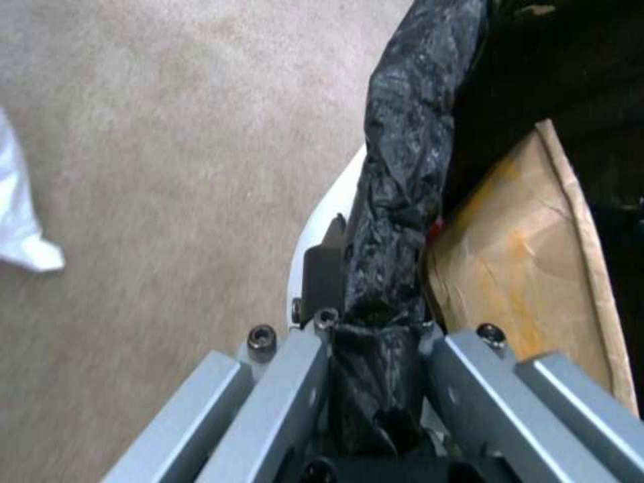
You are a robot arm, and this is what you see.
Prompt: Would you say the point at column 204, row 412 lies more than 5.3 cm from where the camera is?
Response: yep

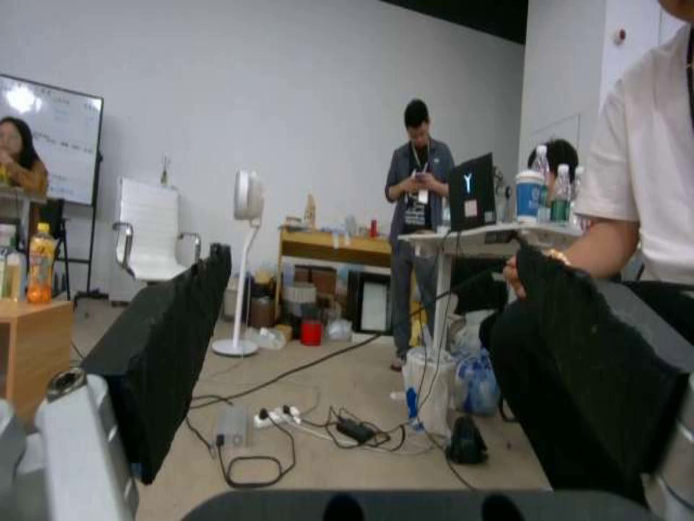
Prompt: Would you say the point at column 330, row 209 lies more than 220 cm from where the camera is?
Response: yep

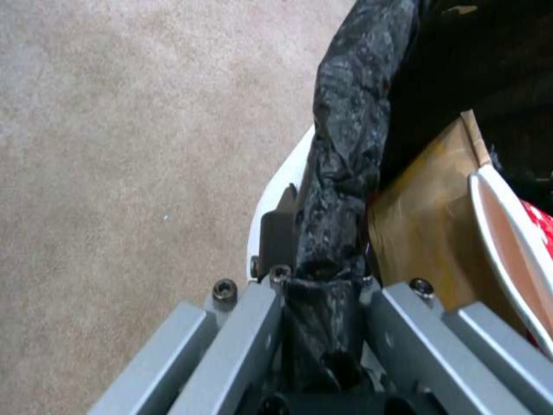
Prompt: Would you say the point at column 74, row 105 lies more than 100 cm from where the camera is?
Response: nope

